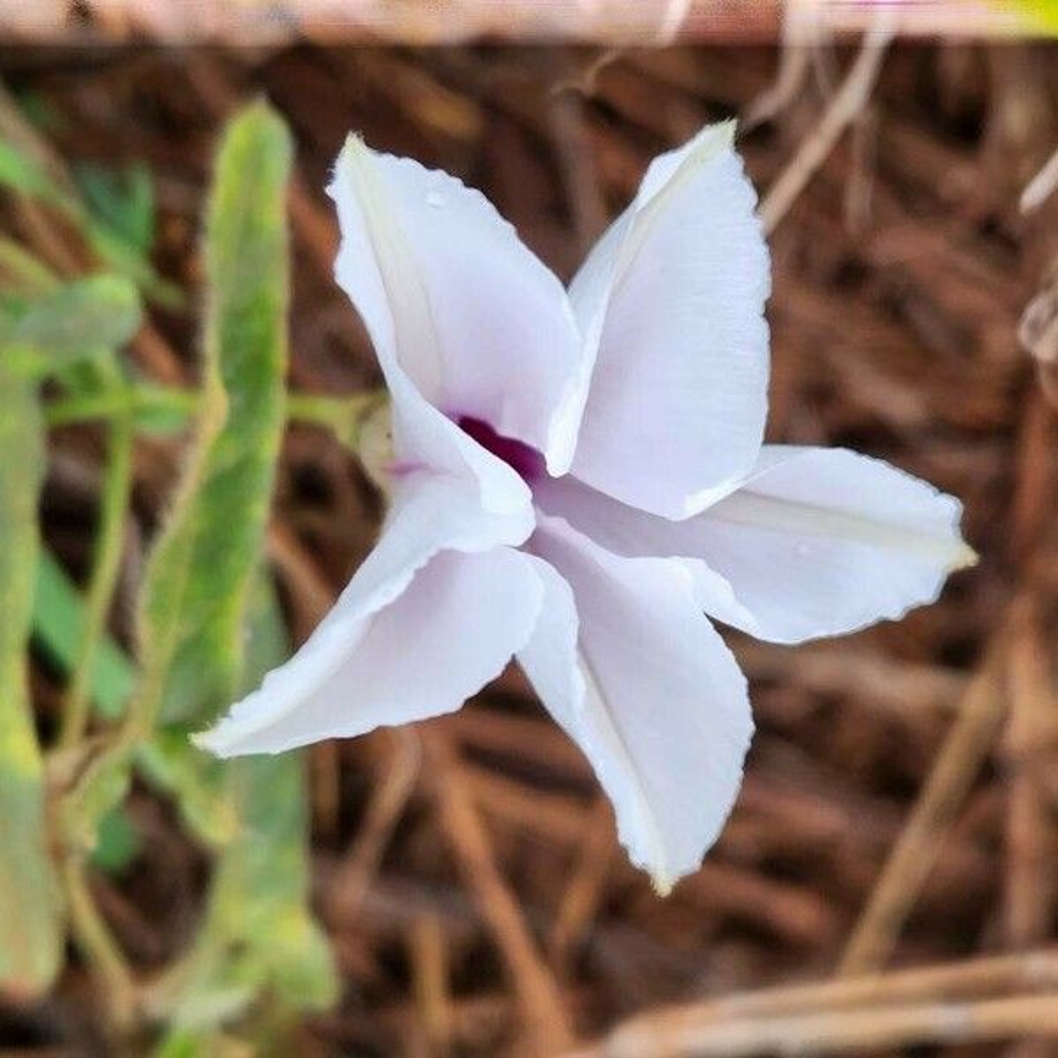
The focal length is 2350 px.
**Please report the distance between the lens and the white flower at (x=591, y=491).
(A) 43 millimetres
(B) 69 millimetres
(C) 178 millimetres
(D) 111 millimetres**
(C) 178 millimetres

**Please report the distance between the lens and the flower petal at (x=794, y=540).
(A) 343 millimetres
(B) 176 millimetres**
(B) 176 millimetres

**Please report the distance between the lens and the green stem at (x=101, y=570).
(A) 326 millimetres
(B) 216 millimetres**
(B) 216 millimetres

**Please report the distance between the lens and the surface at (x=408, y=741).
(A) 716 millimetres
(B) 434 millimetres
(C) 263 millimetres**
(C) 263 millimetres

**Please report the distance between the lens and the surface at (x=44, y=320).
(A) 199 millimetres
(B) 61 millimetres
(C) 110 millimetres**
(A) 199 millimetres

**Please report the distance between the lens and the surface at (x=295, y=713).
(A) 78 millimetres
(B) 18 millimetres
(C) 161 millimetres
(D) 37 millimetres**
(C) 161 millimetres

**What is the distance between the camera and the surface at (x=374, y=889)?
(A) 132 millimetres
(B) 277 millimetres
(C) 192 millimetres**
(B) 277 millimetres

